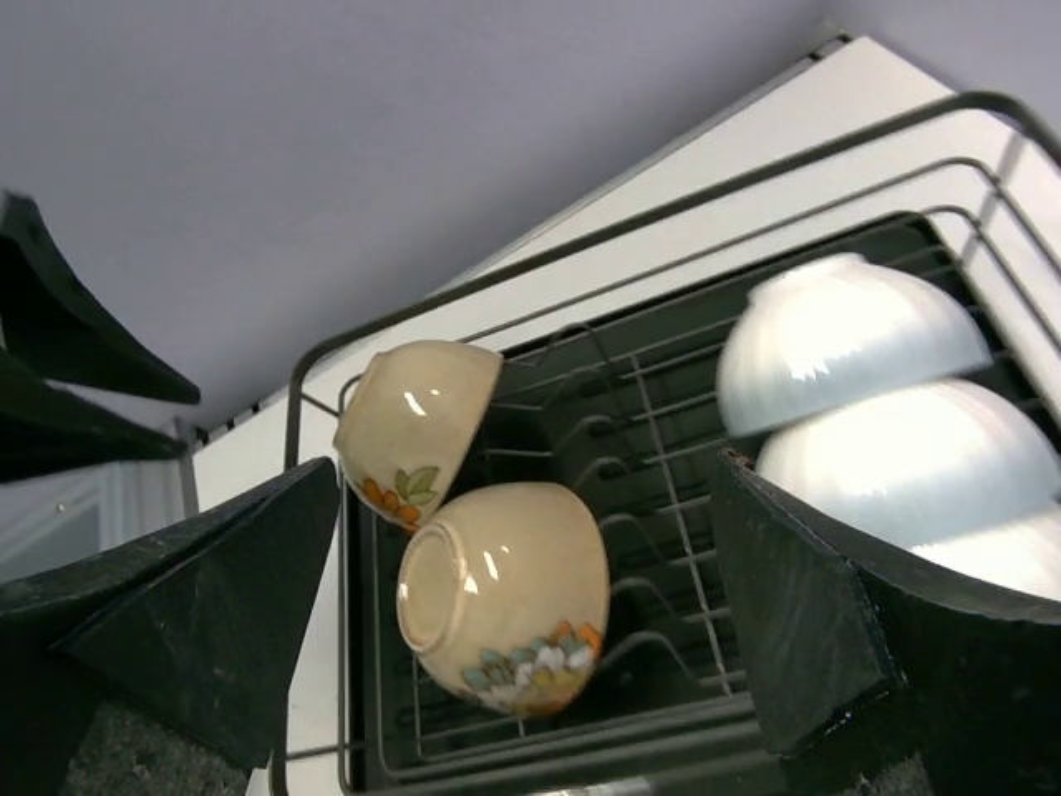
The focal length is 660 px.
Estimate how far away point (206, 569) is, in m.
0.09
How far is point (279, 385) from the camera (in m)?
0.64
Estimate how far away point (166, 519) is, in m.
0.57
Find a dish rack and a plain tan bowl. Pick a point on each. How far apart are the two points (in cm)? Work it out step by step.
Dish rack: at (602, 410), depth ≈ 43.7 cm
Plain tan bowl: at (415, 413), depth ≈ 32.6 cm
Gap across the image ≈ 10.3 cm
Depth gap = 43.7 − 32.6 = 11.1 cm
Total distance = √(gap across the image² + depth gap²) = √(10.3² + 11.1²) = 15.1 cm
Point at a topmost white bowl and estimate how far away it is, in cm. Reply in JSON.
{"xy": [841, 330], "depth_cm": 26.7}
